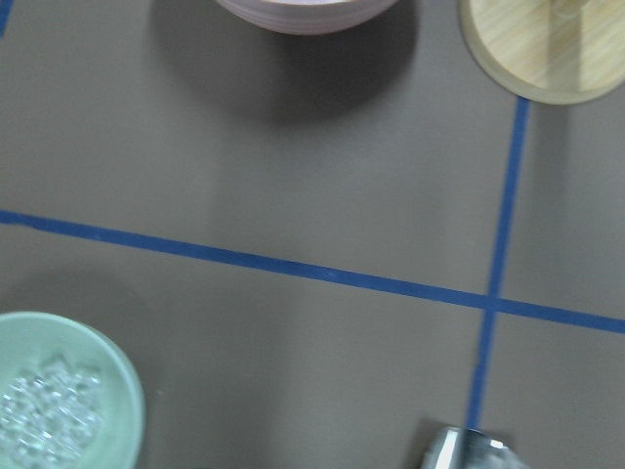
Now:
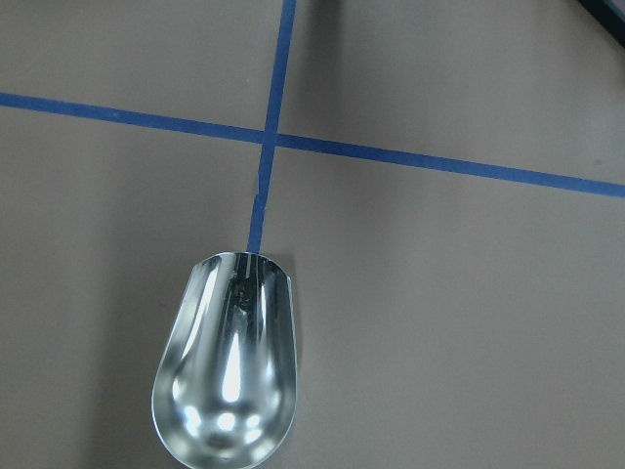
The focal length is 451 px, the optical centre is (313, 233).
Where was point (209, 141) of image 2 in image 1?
[428, 305]
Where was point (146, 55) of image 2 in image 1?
[366, 213]
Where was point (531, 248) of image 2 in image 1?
out of view
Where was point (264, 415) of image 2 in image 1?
out of view
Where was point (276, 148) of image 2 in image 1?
[497, 313]
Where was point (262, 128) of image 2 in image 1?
[483, 292]
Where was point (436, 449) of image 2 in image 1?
out of view
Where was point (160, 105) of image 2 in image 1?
[379, 265]
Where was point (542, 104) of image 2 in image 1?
out of view
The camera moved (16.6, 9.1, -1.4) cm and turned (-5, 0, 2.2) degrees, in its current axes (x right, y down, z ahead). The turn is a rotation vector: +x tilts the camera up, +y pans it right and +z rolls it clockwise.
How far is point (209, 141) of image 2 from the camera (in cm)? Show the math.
Same point in image 1: (428, 305)
Lens distortion: small
With the camera's turn undone = (428, 305) rotated by (5, 0, -2.2) degrees = (429, 261)
Parallax in x = 429 - 209 = 220 px
Pixels from centre = 429 - 313 = 116 px
Depth = (focal length * move right - pixels from centre * move ahead) / parallax = (451 * 16.6 - 116 * (-1.4)) / 220 = (7486.6 - (-162.4)) / 220 = 7649 / 220 = 34.8 cm
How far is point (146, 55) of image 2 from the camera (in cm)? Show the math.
Same point in image 1: (366, 213)
Lens distortion: small
With the camera's turn undone = (366, 213) rotated by (5, 0, -2.2) degrees = (365, 171)
Parallax in x = 365 - 146 = 219 px
Pixels from centre = 365 - 313 = 52 px
Depth = (focal length * move right - pixels from centre * move ahead) / parallax = (451 * 16.6 - 52 * (-1.4)) / 219 = (7486.6 - (-72.8)) / 219 = 7559.4 / 219 = 34.5 cm
